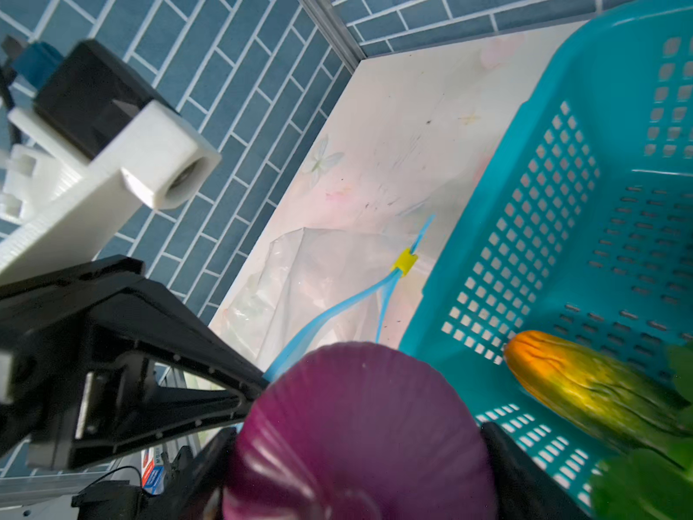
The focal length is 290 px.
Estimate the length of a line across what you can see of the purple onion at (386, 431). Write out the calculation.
Actual size ≈ 6.2 cm
Endpoints: (241, 431), (478, 431)
Size in the image = 478 - 241 = 237 px
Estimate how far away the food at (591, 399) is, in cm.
16.2
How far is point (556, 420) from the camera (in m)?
0.208
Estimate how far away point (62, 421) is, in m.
0.101
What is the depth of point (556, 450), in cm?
18.2
